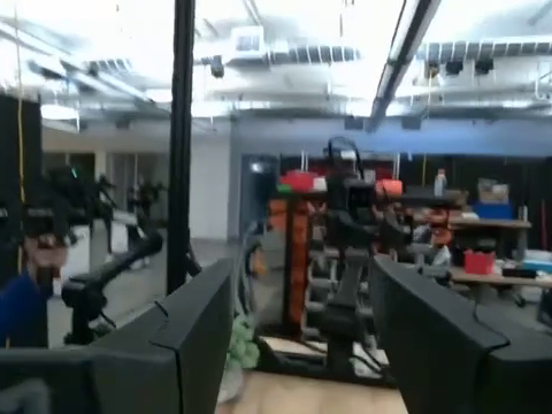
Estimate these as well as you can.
point (x=346, y=365) z distance from camera ... 2.5 ft
far object point (x=22, y=73) vs point (x=84, y=153) ... point (x=84, y=153)
point (x=120, y=24) depth (from camera) ... 12.8 ft
camera-to-point (x=28, y=37) distance ... 12.8 ft
point (x=222, y=230) distance to camera ... 16.4 ft
